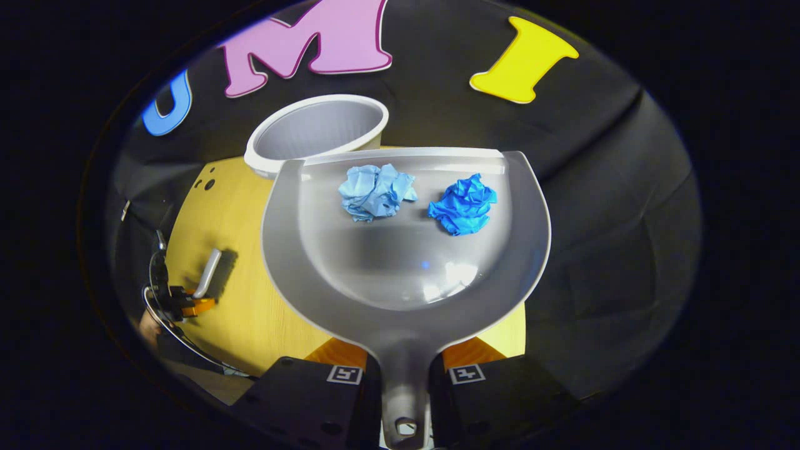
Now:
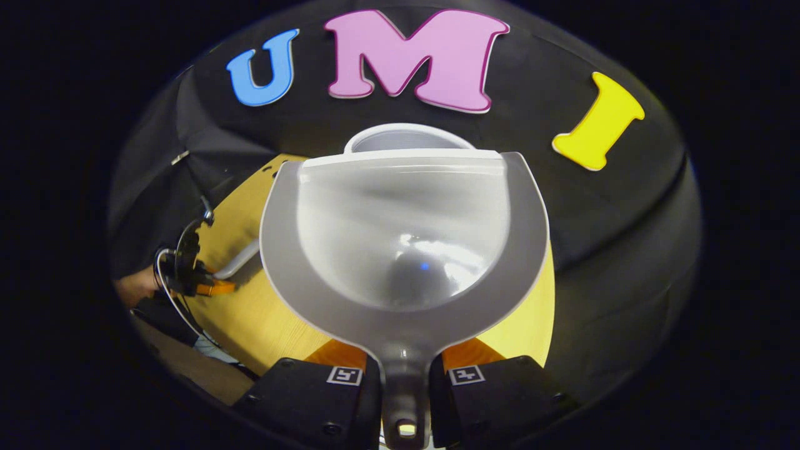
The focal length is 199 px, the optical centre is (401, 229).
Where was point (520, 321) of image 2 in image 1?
hidden
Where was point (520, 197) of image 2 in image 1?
moved
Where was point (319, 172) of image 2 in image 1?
moved
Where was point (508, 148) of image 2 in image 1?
[422, 97]
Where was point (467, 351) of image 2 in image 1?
on the gripper
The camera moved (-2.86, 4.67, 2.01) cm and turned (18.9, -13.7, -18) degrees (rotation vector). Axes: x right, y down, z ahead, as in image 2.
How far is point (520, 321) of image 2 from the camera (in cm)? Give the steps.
Match in image 1: hidden, so can't triangulate
Depth ≈ 34.6 cm
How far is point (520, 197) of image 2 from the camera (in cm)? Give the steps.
Match in image 1: it moved, so can't triangulate
Depth ≈ 13.8 cm
